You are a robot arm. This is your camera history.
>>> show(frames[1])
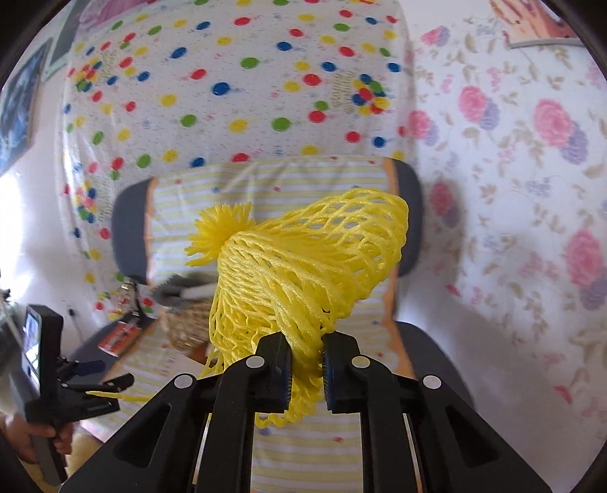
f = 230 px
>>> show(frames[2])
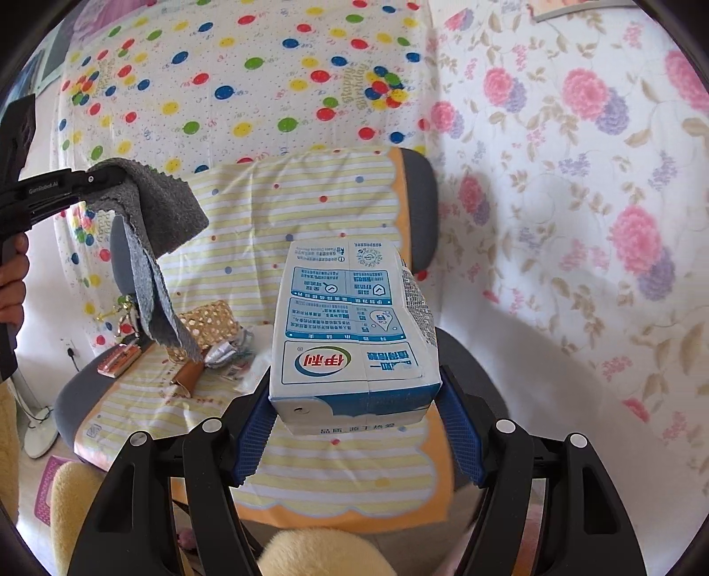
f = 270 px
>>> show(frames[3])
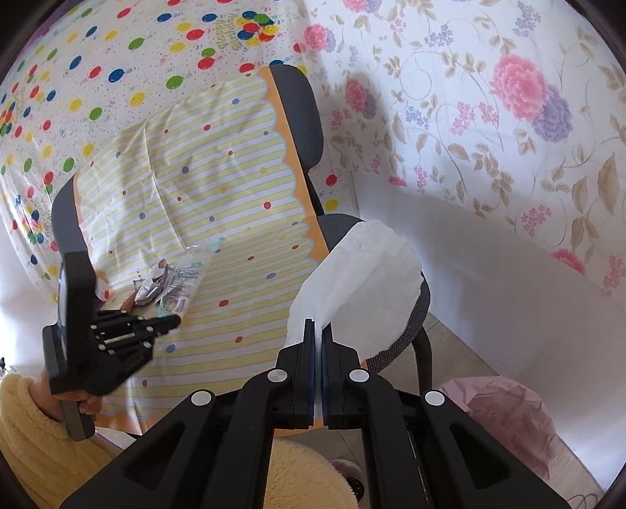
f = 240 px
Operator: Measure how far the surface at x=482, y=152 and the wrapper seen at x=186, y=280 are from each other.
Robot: Around 58.6 centimeters.
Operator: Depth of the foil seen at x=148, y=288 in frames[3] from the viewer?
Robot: Close to 34.9 centimeters.
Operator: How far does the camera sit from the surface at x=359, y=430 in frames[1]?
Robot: It's about 25.2 centimeters away.
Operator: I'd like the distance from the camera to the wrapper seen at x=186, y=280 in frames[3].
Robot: About 37.8 centimeters from the camera.
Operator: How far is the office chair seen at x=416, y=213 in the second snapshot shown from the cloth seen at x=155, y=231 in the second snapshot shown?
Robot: My estimate is 43.3 centimeters.
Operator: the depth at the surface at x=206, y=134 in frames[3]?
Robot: It's roughly 41.8 centimeters from the lens.
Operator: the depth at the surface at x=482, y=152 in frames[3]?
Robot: It's roughly 34.6 centimeters from the lens.
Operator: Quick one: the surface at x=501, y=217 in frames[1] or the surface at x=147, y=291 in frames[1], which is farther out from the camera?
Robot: I'd go with the surface at x=147, y=291 in frames[1].
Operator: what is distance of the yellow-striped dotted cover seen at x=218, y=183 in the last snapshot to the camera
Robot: About 45.6 centimeters from the camera.
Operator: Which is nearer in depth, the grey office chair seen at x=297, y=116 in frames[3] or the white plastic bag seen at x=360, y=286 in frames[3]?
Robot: The white plastic bag is in front.
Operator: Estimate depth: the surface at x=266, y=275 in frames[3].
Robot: 34.9 centimeters from the camera.
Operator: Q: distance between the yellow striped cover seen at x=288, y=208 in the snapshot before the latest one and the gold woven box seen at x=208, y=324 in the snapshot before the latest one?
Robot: About 25.8 centimeters, straight-line.
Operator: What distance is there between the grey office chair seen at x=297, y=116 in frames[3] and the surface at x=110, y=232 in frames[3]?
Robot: The distance is about 49.2 centimeters.
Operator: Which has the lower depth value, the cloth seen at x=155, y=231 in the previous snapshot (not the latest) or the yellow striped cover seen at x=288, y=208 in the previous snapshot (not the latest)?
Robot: Pretty sure it's the cloth.
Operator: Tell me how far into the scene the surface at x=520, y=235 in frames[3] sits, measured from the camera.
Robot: 33.5 centimeters or so.
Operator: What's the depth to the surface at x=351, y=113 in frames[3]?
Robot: I'd say 68.0 centimeters.
